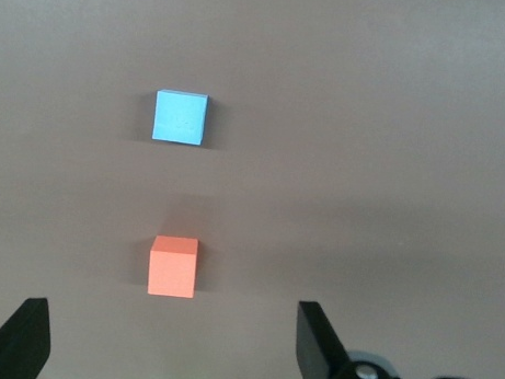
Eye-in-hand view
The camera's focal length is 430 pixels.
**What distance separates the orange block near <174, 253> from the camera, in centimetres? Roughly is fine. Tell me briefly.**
The orange block near <174, 253> is at a depth of 56 centimetres.

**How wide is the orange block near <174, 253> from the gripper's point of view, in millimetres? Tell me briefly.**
The true width of the orange block near <174, 253> is 61 millimetres.

